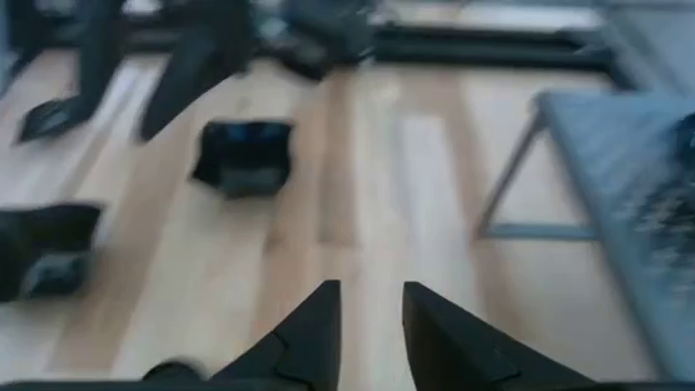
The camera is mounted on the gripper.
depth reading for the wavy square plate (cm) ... 38
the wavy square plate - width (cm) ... 8
